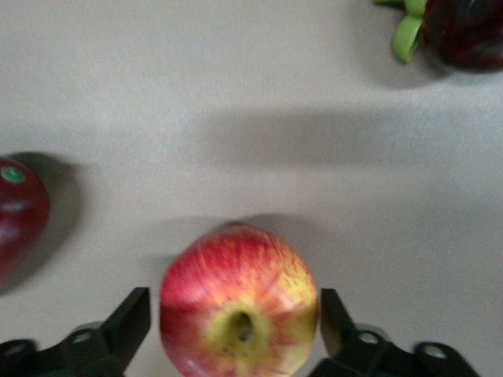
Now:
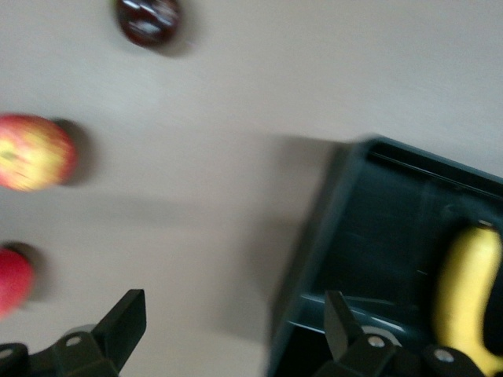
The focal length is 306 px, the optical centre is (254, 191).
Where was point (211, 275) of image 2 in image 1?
out of view
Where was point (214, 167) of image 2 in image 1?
out of view
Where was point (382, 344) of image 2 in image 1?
on the gripper
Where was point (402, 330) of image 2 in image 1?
out of view
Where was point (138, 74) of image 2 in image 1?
[404, 122]
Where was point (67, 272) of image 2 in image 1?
out of view
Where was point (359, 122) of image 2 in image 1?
out of view
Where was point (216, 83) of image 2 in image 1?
out of view
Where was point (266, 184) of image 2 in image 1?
out of view
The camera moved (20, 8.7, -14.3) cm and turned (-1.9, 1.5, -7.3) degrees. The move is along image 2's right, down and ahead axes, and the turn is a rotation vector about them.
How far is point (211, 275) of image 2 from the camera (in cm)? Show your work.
Same point in image 1: out of view, so can't triangulate
Depth by eye ≈ 35.6 cm
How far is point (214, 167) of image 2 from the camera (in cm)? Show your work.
Same point in image 1: out of view, so can't triangulate
Depth by eye ≈ 32.9 cm
